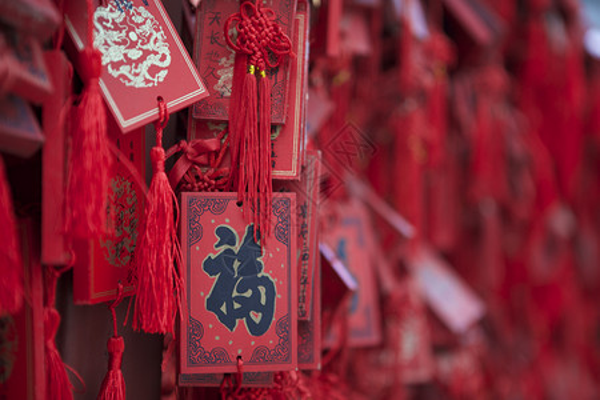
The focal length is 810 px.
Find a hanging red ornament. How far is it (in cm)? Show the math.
Position in the image: (158, 250)
Edges: (155, 332), (160, 98)
Span in the image = √((160 - 155)² + (332 - 98)²) = 234 px
Physical span ≈ 12.5 cm
Distance from the camera = focal length · physical span / span in the image = 810 · 12.5 / 234 = 43.3 cm
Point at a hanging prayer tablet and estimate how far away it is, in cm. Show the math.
Position in the image: (120, 227)
Edges: (95, 303), (138, 130)
Span in the image = √((138 - 95)² + (303 - 130)²) = 178 px
Physical span ≈ 9.9 cm
Distance from the camera = focal length · physical span / span in the image = 810 · 9.9 / 178 = 45.1 cm
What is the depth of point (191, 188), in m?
0.465
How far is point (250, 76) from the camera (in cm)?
45.6
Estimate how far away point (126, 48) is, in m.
0.432
